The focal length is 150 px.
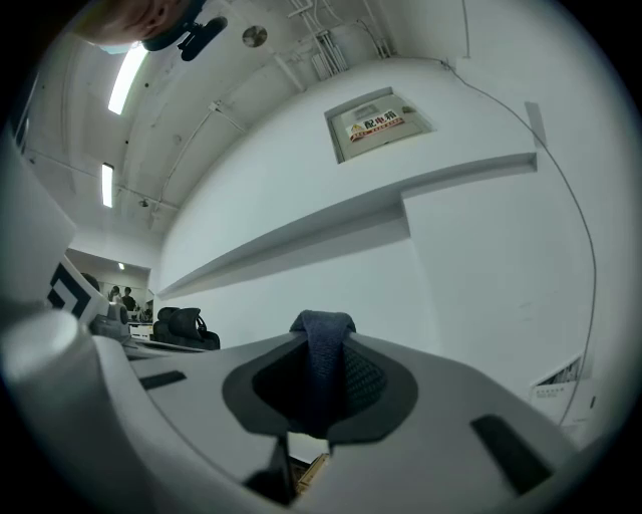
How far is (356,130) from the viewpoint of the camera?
667 millimetres

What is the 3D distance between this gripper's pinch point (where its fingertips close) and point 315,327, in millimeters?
12

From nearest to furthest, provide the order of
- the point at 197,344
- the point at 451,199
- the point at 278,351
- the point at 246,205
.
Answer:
the point at 278,351
the point at 451,199
the point at 197,344
the point at 246,205

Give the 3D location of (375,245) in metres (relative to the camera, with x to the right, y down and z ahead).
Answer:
(0.220, -0.049, 0.624)

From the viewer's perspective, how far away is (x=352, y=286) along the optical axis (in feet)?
2.08

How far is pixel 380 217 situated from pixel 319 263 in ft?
1.17

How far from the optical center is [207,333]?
0.63m

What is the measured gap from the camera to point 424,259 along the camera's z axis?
432mm

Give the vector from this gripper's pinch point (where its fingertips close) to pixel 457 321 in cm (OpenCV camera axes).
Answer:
(41.0, 14.2, 24.0)

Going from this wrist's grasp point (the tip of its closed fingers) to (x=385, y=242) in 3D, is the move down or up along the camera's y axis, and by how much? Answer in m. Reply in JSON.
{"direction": "up", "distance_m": 0.114}

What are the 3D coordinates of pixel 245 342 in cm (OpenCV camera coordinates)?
(-53.4, 58.2, 87.7)

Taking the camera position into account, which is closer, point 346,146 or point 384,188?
point 384,188

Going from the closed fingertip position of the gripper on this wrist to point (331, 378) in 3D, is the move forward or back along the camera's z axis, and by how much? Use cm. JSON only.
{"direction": "back", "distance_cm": 2.0}

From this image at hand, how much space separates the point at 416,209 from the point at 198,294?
2.02m

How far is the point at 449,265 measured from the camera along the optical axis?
1.279 feet

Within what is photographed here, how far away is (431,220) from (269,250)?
2.807ft

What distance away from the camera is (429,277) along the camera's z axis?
1.365 ft

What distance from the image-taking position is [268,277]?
2.882 ft

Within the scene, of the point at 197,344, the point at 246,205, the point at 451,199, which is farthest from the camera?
the point at 246,205

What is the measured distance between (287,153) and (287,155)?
25mm

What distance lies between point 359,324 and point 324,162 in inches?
29.18

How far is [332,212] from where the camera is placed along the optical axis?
0.61m

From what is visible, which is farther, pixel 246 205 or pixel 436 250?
pixel 246 205

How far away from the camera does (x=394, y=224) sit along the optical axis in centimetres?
60.2

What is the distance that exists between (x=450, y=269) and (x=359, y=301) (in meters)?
0.36

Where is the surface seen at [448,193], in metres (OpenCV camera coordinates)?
(0.437, -0.223, 0.418)

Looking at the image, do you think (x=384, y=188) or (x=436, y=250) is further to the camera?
(x=384, y=188)
